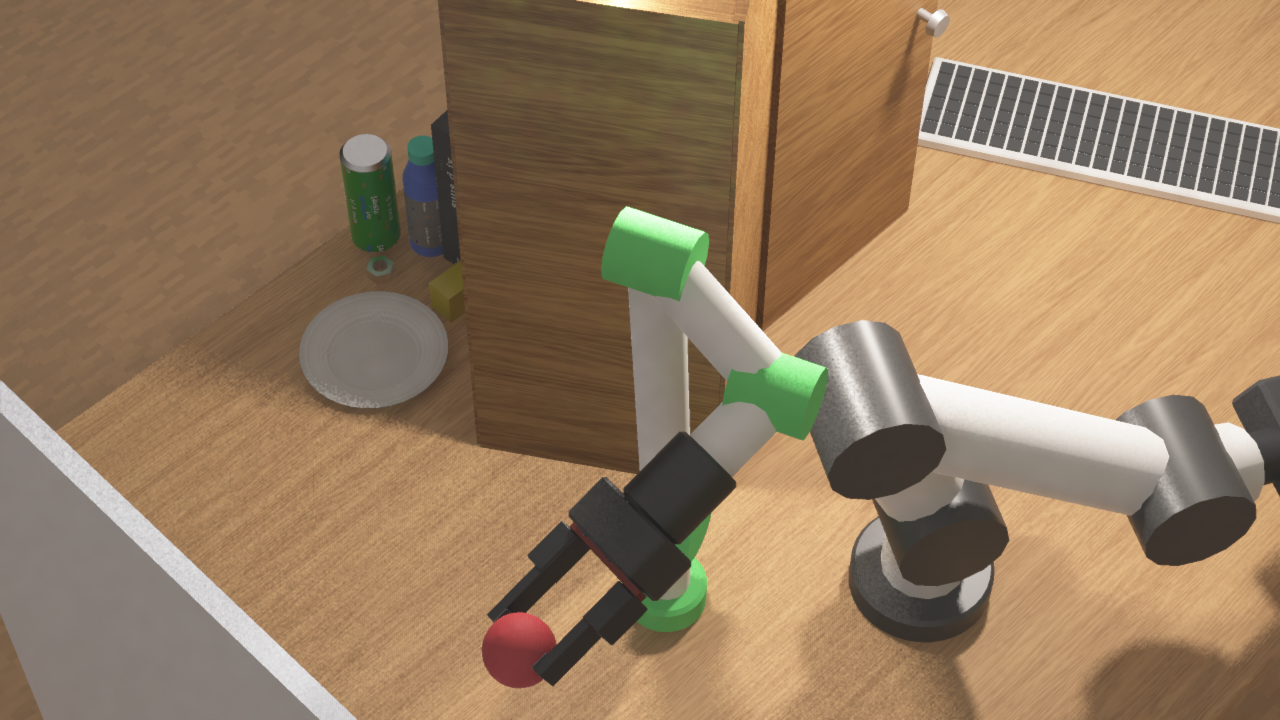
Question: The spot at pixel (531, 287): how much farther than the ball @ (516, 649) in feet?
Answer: 1.2 feet

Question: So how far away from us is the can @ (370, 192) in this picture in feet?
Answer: 7.8 feet

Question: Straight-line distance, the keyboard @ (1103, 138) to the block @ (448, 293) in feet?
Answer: 2.4 feet

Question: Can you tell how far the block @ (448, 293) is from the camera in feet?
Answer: 7.7 feet

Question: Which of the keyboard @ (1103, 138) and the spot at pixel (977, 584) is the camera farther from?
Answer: the keyboard @ (1103, 138)

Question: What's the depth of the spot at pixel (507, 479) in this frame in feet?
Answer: 7.4 feet

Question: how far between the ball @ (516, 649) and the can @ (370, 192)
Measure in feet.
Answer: 2.6 feet

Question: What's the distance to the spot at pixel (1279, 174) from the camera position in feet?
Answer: 8.2 feet

